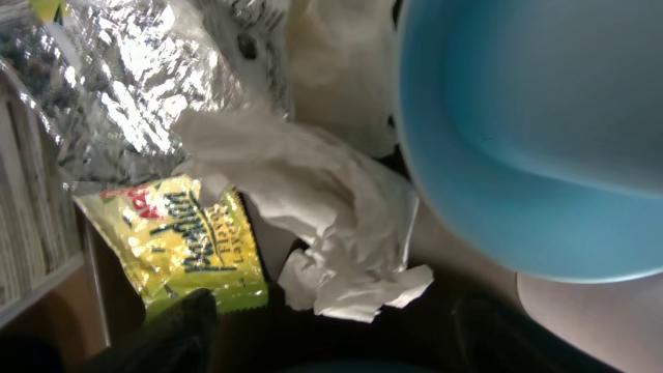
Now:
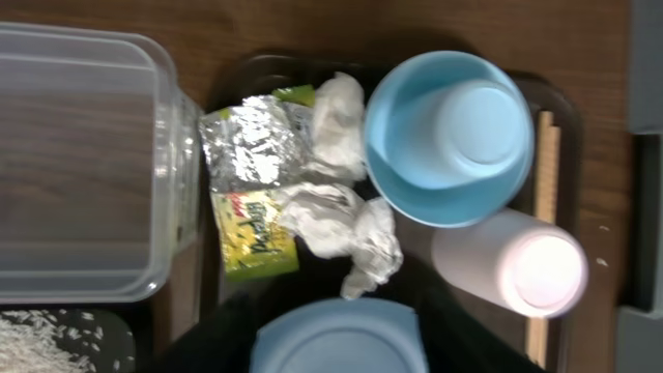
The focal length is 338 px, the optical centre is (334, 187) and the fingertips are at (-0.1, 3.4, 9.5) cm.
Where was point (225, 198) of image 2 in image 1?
[108, 196]
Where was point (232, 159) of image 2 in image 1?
[109, 111]
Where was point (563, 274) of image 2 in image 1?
out of view
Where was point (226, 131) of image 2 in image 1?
[69, 49]
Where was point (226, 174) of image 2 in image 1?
[101, 146]
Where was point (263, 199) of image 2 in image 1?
[191, 186]
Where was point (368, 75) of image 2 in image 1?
out of view
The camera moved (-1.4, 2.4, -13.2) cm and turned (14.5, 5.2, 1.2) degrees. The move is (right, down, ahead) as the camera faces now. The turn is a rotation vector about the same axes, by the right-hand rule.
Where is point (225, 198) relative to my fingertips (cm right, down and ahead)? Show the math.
Same point in image 1: (108, 196)
Lens distortion: small
With the camera's turn undone = (108, 196) rotated by (-14.5, -5.2, -1.2) degrees = (50, 294)
Parallax in x = 50 - 225 = -175 px
Pixels from centre = 50 - 334 = -284 px
Depth = (focal length * move right - pixels from centre * move ahead) / parallax = (338 * (-1.4) - (-284) * (-13.2)) / (-175) = (-473.2 - 3748.8) / (-175) = -4222 / (-175) = 24.1 cm
Right of the camera = (x - centre x) * depth / focal length = (225 - 334) * 24.1 / 338 = -7.8 cm
Down from the camera = (y - centre y) * depth / focal length = (198 - 187) * 24.1 / 338 = 0.8 cm
Offset = (right, down, depth) - fingertips = (-7.8, 0.8, 24.1) - (-0.1, 3.4, 9.5) = (-7.7, -2.6, 14.6) cm
If I closed now, would that point be between the fingertips? no
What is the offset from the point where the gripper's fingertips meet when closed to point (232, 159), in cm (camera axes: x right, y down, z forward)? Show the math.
Same point in image 1: (109, 111)
Lens distortion: small
With the camera's turn undone = (109, 111) rotated by (-14.5, -5.2, -1.2) degrees = (67, 201)
Parallax in x = 67 - 232 = -165 px
Pixels from centre = 67 - 334 = -267 px
Depth = (focal length * move right - pixels from centre * move ahead) / parallax = (338 * (-1.4) - (-267) * (-13.2)) / (-165) = (-473.2 - 3524.4) / (-165) = -3997.6 / (-165) = 24.2 cm
Right of the camera = (x - centre x) * depth / focal length = (232 - 334) * 24.2 / 338 = -7.3 cm
Down from the camera = (y - centre y) * depth / focal length = (159 - 187) * 24.2 / 338 = -2.0 cm
Offset = (right, down, depth) - fingertips = (-7.3, -2.0, 24.2) - (-0.1, 3.4, 9.5) = (-7.2, -5.4, 14.7) cm
If I closed now, would that point be between the fingertips? no
